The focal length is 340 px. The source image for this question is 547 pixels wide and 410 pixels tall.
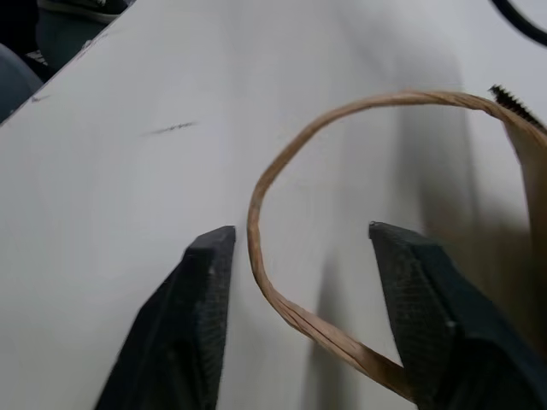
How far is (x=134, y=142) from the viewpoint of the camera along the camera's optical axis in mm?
126

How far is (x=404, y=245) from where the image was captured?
7.8cm

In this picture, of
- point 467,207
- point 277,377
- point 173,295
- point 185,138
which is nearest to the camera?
point 173,295

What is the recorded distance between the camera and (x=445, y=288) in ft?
0.211

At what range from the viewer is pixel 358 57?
0.687 ft

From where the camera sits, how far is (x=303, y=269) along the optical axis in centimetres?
12.0

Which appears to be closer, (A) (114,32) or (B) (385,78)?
(A) (114,32)

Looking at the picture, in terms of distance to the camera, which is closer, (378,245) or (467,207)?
(378,245)

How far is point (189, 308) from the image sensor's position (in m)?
0.065

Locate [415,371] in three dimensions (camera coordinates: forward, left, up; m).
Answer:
(0.071, -0.031, -0.035)

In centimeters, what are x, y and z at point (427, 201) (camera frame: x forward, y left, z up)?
(17.6, -8.3, 0.2)

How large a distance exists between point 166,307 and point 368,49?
214 millimetres

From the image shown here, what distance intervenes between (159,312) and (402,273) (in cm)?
5.4

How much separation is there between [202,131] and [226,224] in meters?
0.044

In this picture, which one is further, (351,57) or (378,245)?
(351,57)

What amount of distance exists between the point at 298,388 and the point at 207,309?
5.0cm

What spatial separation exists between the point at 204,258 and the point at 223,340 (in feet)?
0.066

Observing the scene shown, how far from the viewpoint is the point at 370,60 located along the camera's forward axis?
8.44 inches

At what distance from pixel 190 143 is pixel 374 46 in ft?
0.519

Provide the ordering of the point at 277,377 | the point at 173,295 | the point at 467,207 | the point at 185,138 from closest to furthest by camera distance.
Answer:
1. the point at 173,295
2. the point at 277,377
3. the point at 185,138
4. the point at 467,207

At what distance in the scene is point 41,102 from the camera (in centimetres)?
11.9

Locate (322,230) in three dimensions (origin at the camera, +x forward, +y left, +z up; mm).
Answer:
(132, -21, -10)

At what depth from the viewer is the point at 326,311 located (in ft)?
0.375
